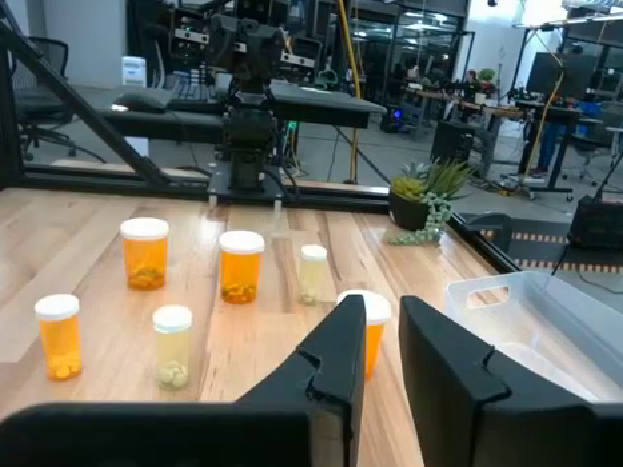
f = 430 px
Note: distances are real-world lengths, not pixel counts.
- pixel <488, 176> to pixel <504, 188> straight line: 25 cm.
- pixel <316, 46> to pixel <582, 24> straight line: 499 cm.
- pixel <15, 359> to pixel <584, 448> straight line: 42 cm.
